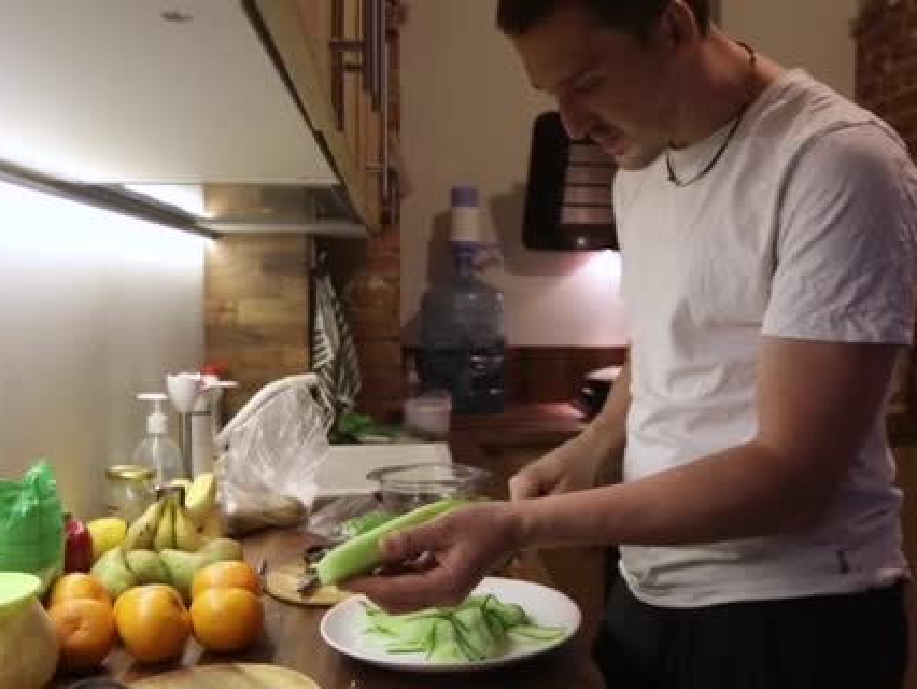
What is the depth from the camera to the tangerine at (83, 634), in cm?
86.9
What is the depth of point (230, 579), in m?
0.97
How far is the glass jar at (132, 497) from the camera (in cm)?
129.8
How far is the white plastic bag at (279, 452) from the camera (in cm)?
150.3
